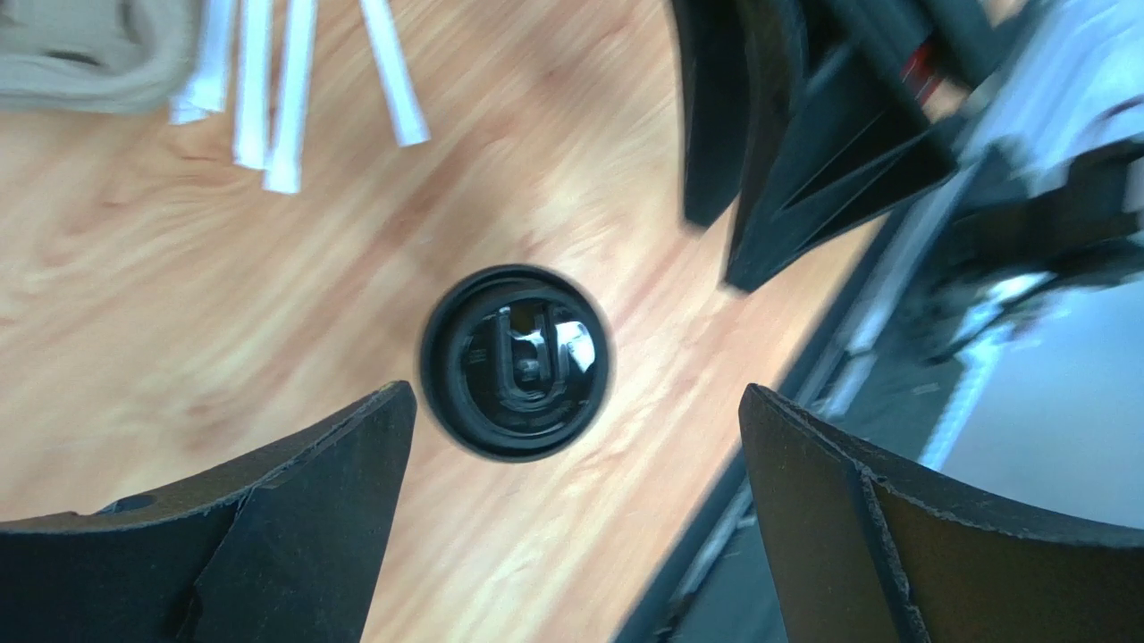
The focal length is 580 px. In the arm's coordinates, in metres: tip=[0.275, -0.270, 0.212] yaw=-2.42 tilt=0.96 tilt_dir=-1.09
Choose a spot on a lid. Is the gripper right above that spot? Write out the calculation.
Lid: pixel (517, 362)
Spot straight below the gripper: (501, 381)
Offset right in the picture ≈ 0.007 m
Offset up in the picture ≈ 0.009 m
Picture right, in the arm's axes = (cos(yaw), sin(yaw)) = (cos(-2.42), sin(-2.42)) = (-0.751, -0.661)
Picture up, in the arm's axes = (-sin(yaw), cos(yaw)) = (0.661, -0.751)
Move = offset right · picture right + offset up · picture up = 0.007 · (-0.751, -0.661) + 0.009 · (0.661, -0.751) = (0.001, -0.011) m
Goal = tip + move = (0.275, -0.270) + (0.001, -0.011) = (0.276, -0.281) m
Length of the move = √(0.001² + (-0.011)²) = 0.011 m
Lined up (within 0.02 m)? 0.011 < 0.02, so yes
